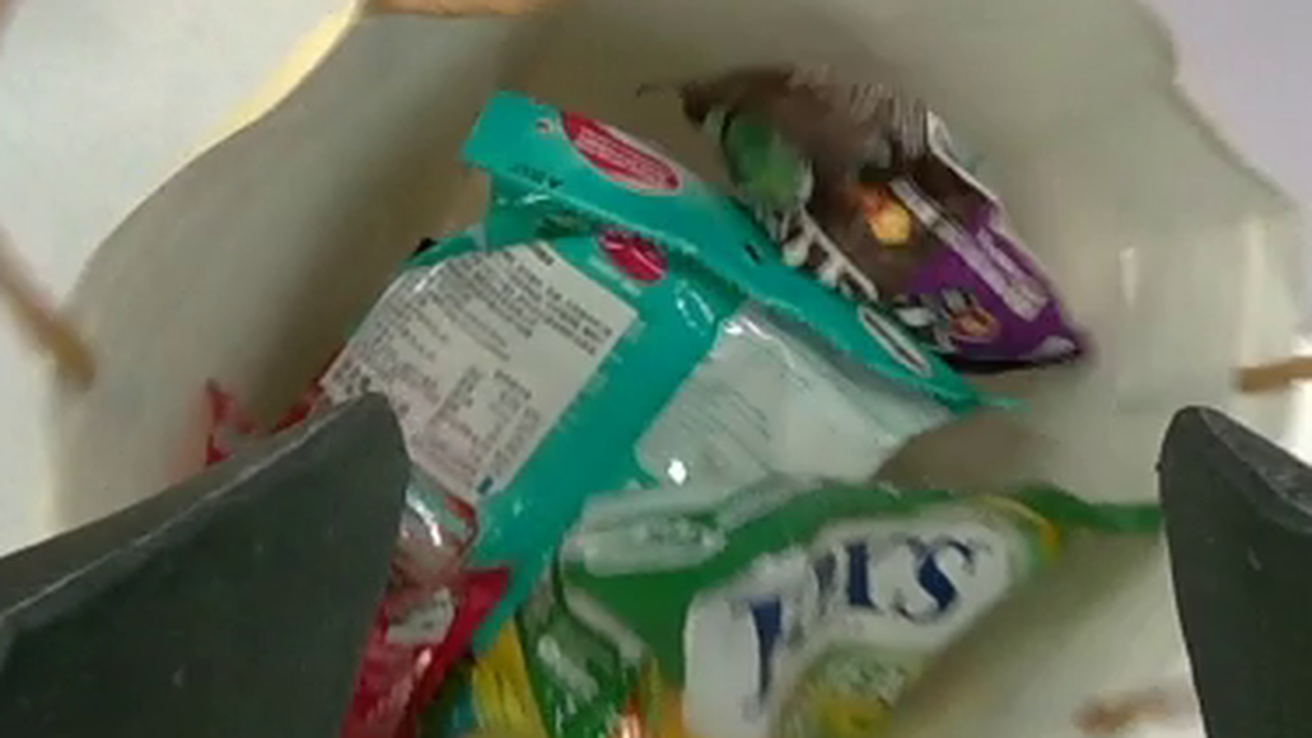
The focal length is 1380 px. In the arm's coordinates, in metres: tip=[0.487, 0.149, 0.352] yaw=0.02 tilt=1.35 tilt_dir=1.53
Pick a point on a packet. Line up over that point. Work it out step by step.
Packet: at (708, 659)
Going straight down, the gripper lands at: (674, 623)
Error right in the image ≈ 0.006 m
Error up in the image ≈ -0.006 m
Image right, in the arm's axes = (cos(yaw), sin(yaw)) = (cos(0.02), sin(0.02)) = (1.000, 0.020)
Image up, in the arm's axes = (-sin(yaw), cos(yaw)) = (-0.020, 1.000)
Move = error right × image right + error up × image up = 0.006 × (1.000, 0.020) + (-0.006) × (-0.020, 1.000) = (0.006, -0.006) m
Goal = tip + move = (0.487, 0.149) + (0.006, -0.006) = (0.493, 0.143) m
Length of the move = √(0.006² + (-0.006)²) = 0.008 m
Lined up before the move (within 0.02 m)? 0.008 < 0.02, so yes
